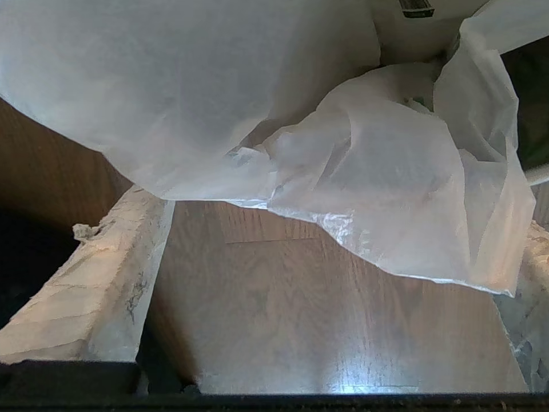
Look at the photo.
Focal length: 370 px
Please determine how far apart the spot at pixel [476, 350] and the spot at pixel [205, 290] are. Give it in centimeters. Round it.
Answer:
41 cm
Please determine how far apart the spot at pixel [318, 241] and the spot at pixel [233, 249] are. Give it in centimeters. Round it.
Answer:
12 cm
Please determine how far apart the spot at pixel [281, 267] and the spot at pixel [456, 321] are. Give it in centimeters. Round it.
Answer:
26 cm
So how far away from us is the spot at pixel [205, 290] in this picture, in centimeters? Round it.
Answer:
57 cm
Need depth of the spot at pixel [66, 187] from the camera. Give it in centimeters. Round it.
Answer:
52 cm
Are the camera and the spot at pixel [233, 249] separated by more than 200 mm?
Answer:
Yes
